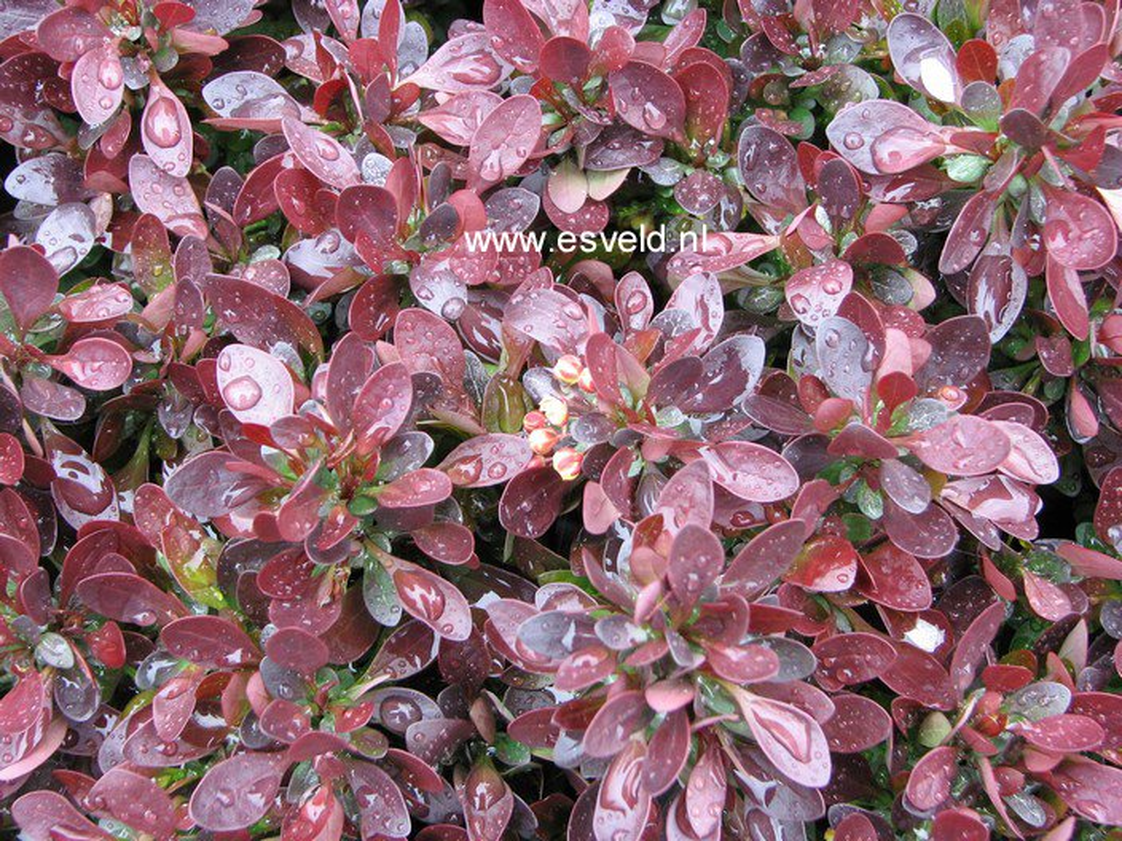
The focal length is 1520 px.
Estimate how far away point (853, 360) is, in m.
0.24
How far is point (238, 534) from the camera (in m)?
0.24
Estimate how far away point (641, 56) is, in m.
0.27
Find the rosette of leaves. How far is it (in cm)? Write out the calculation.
Location: (678, 677)
Endpoints: (582, 550), (789, 817)
Apparent span = √((789 - 582)² + (817 - 550)²) = 338 px
Real span ≈ 4.9 cm
Distance from the camera = focal length × real span / apparent span = 1520 × 4.9 / 338 = 22.0 cm
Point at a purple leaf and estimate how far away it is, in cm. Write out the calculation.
Location: (238, 790)
Endpoints: (195, 821), (287, 757)
Apparent span = √((287 - 195)² + (821 - 757)²) = 112 px
Real span ≈ 1.7 cm
Distance from the camera = focal length × real span / apparent span = 1520 × 1.7 / 112 = 23.1 cm
